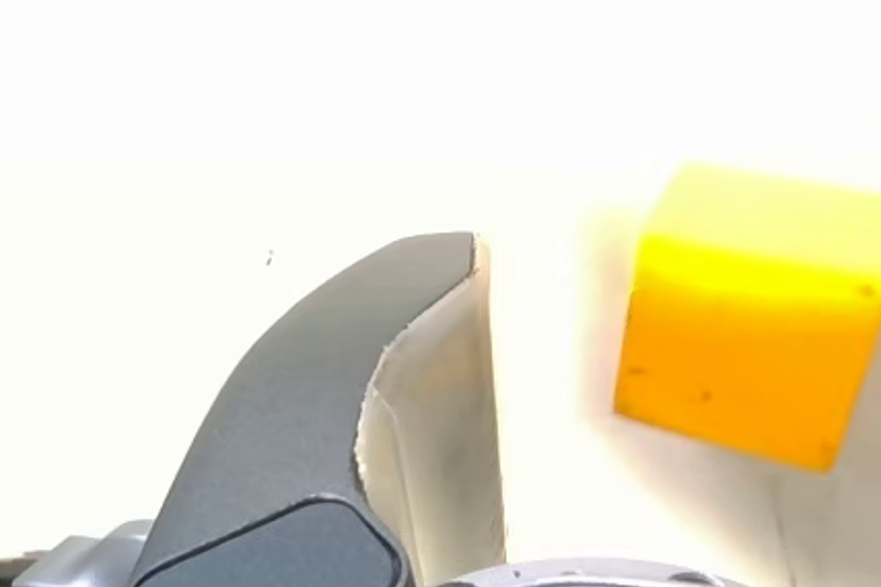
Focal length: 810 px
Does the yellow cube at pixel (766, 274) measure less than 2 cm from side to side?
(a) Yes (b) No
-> (b) No
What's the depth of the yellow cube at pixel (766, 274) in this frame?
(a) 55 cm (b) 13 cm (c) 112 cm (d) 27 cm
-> (b) 13 cm
